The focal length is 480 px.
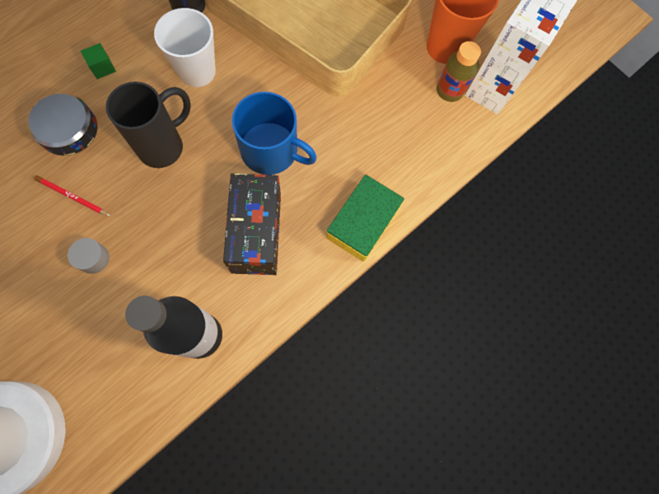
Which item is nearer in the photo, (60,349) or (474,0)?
(60,349)

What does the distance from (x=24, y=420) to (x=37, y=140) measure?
14.41 inches

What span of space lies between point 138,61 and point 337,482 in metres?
1.182

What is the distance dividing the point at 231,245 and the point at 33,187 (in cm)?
31.7

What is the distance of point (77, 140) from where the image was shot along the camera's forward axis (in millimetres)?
660

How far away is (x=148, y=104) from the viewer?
64.3cm

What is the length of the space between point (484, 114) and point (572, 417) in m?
1.114

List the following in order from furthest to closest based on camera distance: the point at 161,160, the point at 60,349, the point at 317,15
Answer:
the point at 317,15, the point at 161,160, the point at 60,349

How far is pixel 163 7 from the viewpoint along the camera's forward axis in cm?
76.0

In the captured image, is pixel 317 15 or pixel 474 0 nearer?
pixel 474 0

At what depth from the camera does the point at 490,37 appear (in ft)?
2.557

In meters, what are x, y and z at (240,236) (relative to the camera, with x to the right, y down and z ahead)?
(-0.111, -0.013, 0.593)

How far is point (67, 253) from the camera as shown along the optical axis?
0.620 metres

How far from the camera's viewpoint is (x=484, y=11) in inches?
27.42

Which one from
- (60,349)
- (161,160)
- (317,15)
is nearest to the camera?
(60,349)

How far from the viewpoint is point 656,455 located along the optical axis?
1416 millimetres

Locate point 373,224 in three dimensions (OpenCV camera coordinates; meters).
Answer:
(0.060, -0.031, 0.644)

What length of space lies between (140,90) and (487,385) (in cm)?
126.7

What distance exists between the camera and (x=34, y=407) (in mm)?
562

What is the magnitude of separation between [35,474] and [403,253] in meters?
1.173

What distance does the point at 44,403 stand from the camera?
56.7 cm

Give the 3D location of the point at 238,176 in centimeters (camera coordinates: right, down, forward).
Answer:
(-11.8, -9.1, 61.4)

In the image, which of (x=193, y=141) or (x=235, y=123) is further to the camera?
(x=193, y=141)
